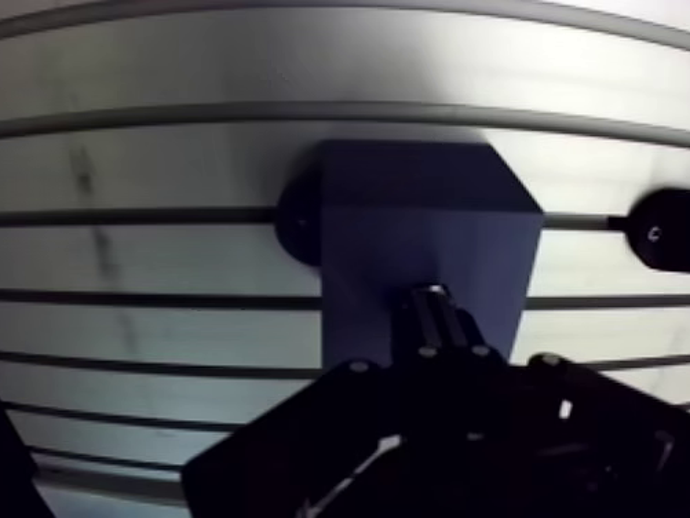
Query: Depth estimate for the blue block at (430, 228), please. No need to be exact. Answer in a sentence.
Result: From where the picture was taken, the blue block at (430, 228) is about 172 mm away.
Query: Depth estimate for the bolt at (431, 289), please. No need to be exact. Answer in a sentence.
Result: From where the picture was taken, the bolt at (431, 289) is about 179 mm away.
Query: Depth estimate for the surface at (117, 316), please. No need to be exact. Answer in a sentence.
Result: From where the picture was taken, the surface at (117, 316) is about 275 mm away.
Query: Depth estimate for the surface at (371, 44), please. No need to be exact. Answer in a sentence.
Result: From where the picture was taken, the surface at (371, 44) is about 205 mm away.
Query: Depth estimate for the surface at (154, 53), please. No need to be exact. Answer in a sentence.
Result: From where the picture was taken, the surface at (154, 53) is about 203 mm away.
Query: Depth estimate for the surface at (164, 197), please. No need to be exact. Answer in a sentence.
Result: From where the picture was taken, the surface at (164, 197) is about 239 mm away.
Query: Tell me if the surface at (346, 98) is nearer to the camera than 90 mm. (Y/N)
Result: N
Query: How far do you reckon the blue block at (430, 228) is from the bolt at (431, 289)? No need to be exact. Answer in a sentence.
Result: The distance from the blue block at (430, 228) to the bolt at (431, 289) is 22 mm.
